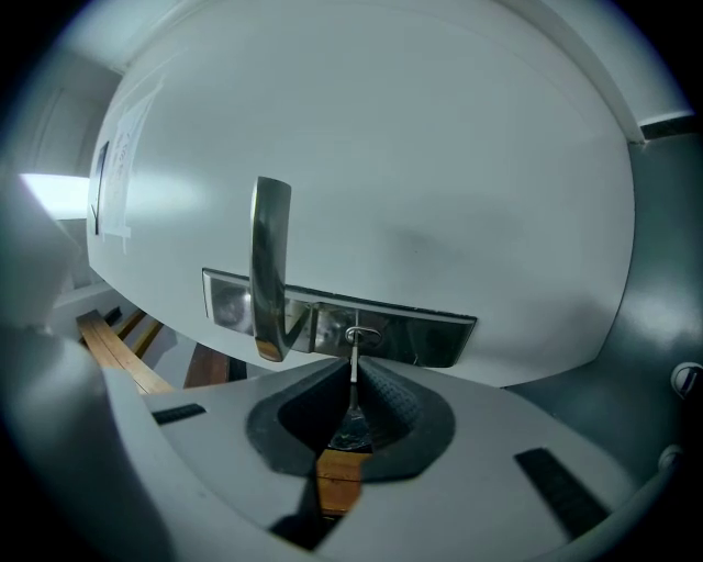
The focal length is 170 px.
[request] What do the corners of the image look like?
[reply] Dark, with rounded vignetting
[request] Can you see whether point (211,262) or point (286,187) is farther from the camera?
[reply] Between point (211,262) and point (286,187), the greater distance from the camera belongs to point (211,262).
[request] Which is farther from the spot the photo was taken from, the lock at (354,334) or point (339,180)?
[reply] Out of the lock at (354,334) and point (339,180), the one further from the camera is the lock at (354,334).
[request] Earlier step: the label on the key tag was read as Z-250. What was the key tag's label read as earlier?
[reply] Z-250
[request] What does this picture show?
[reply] A gripper holds a key at the keyhole of a white door with a shiny metal handle and plate, seen through a wide-angle lens.
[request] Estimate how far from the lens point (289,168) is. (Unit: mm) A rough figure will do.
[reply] From the viewpoint of this photo, point (289,168) is 136 mm away.
